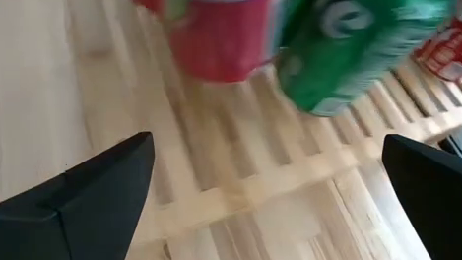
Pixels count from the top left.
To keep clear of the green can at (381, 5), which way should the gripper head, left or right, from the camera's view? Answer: left
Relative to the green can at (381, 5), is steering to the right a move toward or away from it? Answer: toward
